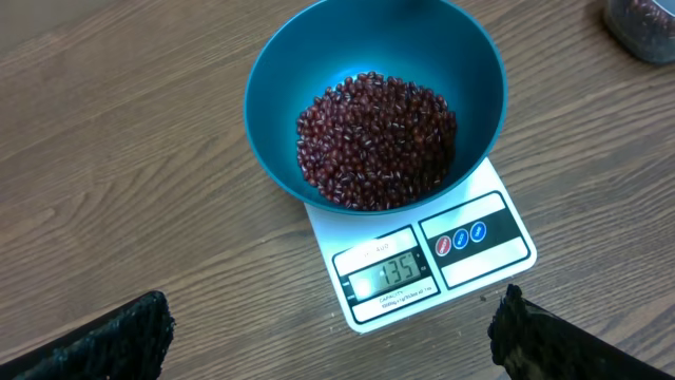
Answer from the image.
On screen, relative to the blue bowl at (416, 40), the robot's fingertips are lower.
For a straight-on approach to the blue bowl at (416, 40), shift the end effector 2.4 inches to the right and 2.4 inches up.
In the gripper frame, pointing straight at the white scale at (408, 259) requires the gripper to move down.
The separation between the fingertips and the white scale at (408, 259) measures 7.0 inches.
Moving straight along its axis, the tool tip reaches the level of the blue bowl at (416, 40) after 8.7 inches.
